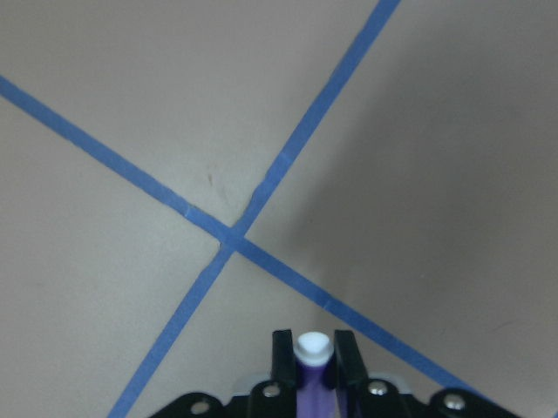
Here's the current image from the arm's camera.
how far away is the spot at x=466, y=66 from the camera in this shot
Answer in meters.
Its depth is about 0.270m.
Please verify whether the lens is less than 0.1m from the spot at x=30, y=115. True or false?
false
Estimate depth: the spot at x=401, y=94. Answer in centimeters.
Somewhere near 27.2cm.
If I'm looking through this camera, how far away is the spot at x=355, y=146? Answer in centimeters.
That's 27.5cm.
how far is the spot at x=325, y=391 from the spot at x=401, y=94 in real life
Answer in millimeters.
208mm
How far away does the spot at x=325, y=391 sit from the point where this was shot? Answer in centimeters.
It's 13.1cm away.
